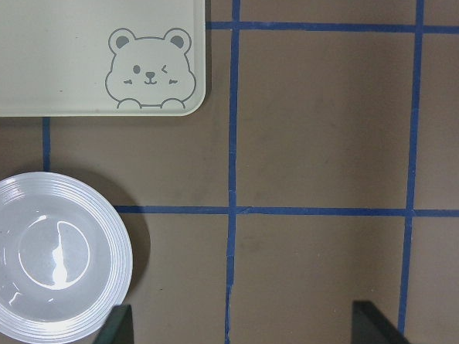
How far forward until the jaws are level with the plate seen at <49, 253>? Tell me briefly. Answer: Roughly 31.3 cm.
How far forward until the jaws are level with the tray seen at <52, 55>? Tell me briefly. Answer: Roughly 32.0 cm.
Lateral shift needed to align the end effector with the plate seen at <49, 253>? Tell me briefly. Answer: For the plate seen at <49, 253>: 23.2 cm left.
